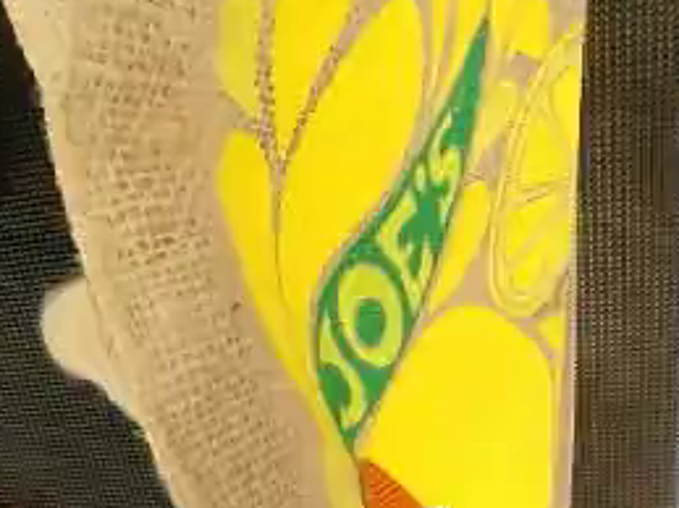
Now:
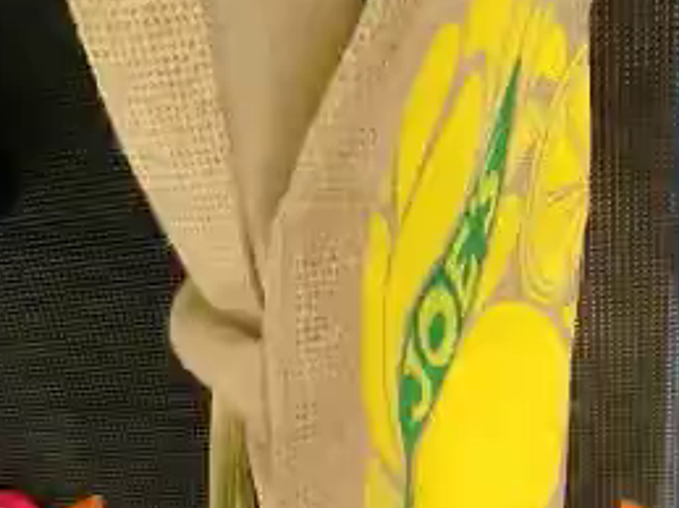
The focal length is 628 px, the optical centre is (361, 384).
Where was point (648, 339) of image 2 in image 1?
[658, 355]
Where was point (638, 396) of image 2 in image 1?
[647, 414]
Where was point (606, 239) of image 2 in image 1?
[609, 249]
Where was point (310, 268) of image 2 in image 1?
moved
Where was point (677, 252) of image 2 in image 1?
out of view
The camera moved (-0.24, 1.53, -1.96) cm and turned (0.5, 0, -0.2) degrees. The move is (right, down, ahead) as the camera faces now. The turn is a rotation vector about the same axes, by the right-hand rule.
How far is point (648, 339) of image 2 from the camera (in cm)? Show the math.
Match in image 1: (658, 355)
Lens distortion: small
With the camera's turn undone = (658, 355) rotated by (-0.5, 0, 0.2) degrees = (658, 362)
Shift in y = 362 - 339 = 23 px
Pixels from centre = 362 - 384 = -22 px
Depth = (focal length · move down - pixels from centre · move ahead) / shift = (628 · 1.53 - (-22) · (-1.96)) / 23 = (960.84 - 43.12) / 23 = 917.72 / 23 = 39.9 cm
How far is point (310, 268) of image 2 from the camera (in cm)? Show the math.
Match in image 1: it moved, so can't triangulate
Depth by eye ≈ 12.6 cm
